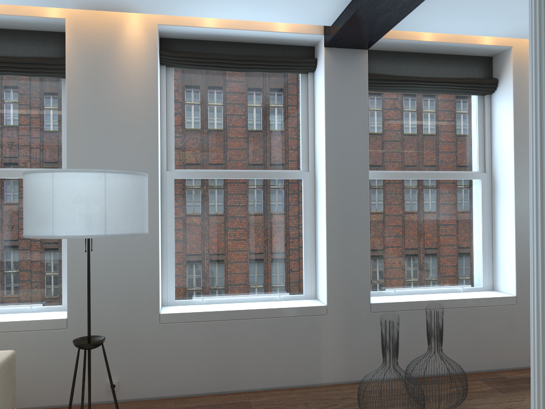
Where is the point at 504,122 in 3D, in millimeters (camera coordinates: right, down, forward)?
(2226, -788, 4523)

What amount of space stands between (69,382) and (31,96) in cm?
235

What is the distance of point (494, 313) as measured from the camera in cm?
434

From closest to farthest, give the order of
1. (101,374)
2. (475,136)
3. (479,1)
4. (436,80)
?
(479,1) < (101,374) < (436,80) < (475,136)

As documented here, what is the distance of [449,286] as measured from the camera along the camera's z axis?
180 inches

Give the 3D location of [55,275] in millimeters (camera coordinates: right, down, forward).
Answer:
(-1813, 594, 3946)

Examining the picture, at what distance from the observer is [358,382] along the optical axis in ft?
13.4

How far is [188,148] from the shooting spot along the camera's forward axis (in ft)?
13.8

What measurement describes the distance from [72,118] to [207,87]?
1191 mm

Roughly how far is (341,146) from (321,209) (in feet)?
1.87

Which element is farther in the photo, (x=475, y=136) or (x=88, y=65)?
(x=475, y=136)

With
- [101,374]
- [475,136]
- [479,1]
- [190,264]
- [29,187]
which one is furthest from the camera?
[475,136]

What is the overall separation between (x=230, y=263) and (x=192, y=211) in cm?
58

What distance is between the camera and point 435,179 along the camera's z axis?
4609 mm

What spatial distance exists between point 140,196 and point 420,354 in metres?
2.88

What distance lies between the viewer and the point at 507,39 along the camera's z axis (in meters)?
4.40

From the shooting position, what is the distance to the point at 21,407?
3579 millimetres

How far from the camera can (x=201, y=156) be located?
422 centimetres

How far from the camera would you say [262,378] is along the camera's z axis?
12.9ft

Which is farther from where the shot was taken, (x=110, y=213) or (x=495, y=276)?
(x=495, y=276)

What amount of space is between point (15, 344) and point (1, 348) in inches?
3.8

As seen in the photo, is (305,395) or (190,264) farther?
(190,264)

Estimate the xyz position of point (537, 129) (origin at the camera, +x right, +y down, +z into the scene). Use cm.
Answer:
(101, -29, 179)
